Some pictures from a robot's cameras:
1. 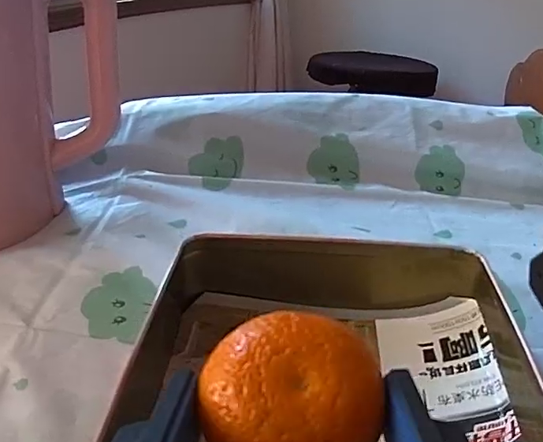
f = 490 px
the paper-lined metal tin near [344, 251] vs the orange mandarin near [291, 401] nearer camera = the orange mandarin
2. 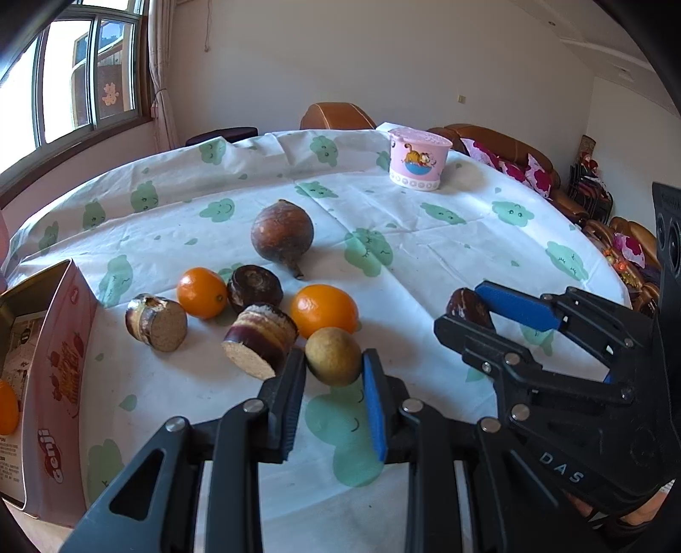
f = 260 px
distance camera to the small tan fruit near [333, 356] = 10.9 centimetres
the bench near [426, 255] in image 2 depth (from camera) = 23.0 centimetres
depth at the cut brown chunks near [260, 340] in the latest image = 11.8 centimetres
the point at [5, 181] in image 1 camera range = 30.4 centimetres
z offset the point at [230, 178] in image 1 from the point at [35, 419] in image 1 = 20.8 centimetres
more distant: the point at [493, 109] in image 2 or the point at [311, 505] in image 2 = the point at [493, 109] in image 2
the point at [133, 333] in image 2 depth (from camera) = 12.5 centimetres
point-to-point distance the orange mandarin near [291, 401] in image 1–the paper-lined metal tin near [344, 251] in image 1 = 14.2 centimetres
